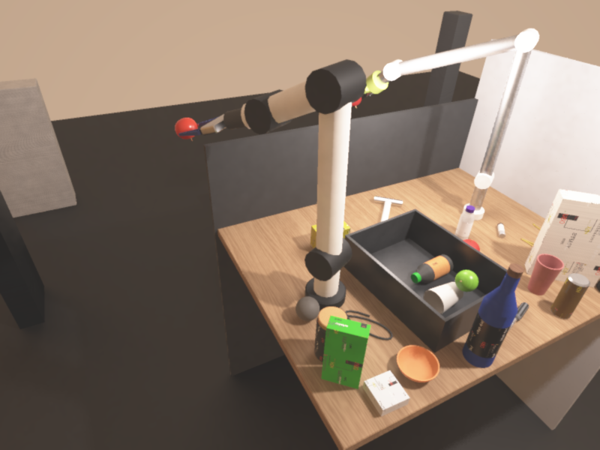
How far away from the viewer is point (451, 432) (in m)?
1.788

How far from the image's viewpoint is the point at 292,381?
77.44 inches

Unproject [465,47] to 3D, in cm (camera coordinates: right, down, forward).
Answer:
(52.2, -56.0, 130.0)

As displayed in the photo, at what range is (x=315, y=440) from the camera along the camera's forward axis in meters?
1.742

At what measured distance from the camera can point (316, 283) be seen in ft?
3.815

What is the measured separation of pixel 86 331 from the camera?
7.113ft

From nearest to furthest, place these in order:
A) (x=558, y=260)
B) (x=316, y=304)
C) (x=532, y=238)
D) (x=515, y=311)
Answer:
(x=515, y=311)
(x=316, y=304)
(x=558, y=260)
(x=532, y=238)

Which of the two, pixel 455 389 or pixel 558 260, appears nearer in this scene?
pixel 455 389

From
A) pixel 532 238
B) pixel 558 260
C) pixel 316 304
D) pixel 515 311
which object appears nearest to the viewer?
pixel 515 311

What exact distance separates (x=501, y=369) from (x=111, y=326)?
1.914 meters

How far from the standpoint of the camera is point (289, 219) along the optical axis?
153.8 cm

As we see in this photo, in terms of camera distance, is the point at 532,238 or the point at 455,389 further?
the point at 532,238

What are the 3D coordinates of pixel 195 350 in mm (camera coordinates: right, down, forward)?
(-531, 638, 2093)

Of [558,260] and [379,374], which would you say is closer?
[379,374]

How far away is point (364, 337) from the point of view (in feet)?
2.852

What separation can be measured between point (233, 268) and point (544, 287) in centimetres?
106.0

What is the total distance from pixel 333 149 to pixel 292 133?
1.701 ft

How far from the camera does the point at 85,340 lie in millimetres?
2121

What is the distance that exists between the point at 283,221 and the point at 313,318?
0.499m

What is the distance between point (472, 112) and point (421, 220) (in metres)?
0.685

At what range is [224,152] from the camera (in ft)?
4.342

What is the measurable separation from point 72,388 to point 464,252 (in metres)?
1.812

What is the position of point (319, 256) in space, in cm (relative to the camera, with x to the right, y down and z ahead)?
(5.2, 8.3, 107.4)
